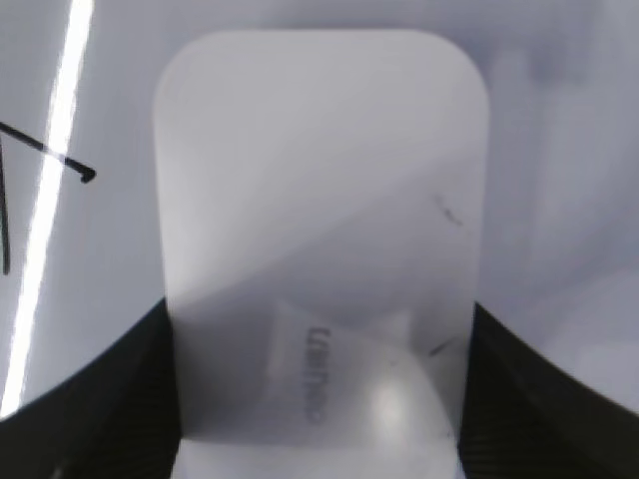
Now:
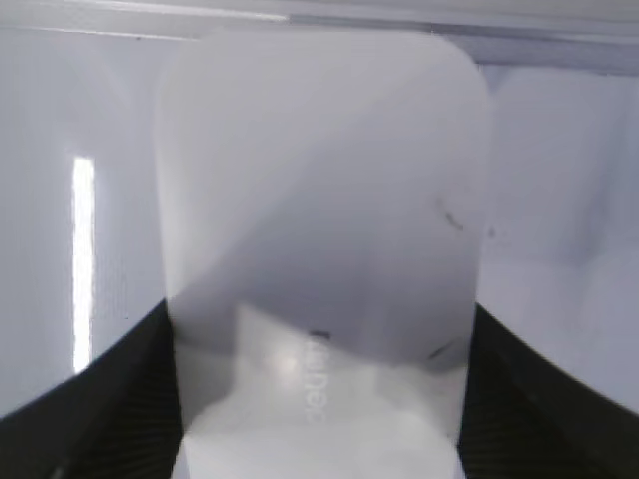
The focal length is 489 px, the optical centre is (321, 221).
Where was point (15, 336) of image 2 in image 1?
out of view
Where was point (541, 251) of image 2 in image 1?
out of view
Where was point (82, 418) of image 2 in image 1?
on the gripper
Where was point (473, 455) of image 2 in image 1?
on the gripper
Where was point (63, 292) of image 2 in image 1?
out of view
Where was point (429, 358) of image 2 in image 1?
moved
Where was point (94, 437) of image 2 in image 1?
on the gripper
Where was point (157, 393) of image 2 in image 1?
on the gripper
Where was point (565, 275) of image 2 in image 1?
out of view
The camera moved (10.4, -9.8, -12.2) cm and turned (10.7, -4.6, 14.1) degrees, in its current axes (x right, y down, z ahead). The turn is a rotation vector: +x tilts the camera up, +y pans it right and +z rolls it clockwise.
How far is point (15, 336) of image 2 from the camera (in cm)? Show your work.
In image 1: out of view, so can't triangulate
Depth by eye ≈ 22.3 cm
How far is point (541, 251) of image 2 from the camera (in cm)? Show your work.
In image 1: out of view, so can't triangulate
Depth by eye ≈ 18.7 cm
